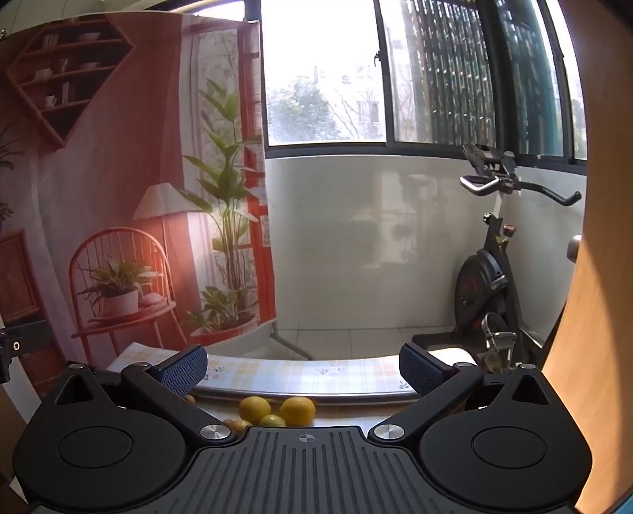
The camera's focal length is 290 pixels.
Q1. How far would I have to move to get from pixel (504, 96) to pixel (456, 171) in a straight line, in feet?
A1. 2 ft.

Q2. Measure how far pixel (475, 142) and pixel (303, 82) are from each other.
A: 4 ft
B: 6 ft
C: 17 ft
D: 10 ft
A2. A

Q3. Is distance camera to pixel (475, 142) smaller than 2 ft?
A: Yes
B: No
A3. B

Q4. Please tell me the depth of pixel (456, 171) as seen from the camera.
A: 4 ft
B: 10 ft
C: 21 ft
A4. A

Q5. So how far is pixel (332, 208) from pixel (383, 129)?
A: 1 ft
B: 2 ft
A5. B

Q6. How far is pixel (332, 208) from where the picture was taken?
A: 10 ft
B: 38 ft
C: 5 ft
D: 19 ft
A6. C

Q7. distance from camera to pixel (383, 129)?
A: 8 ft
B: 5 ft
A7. B

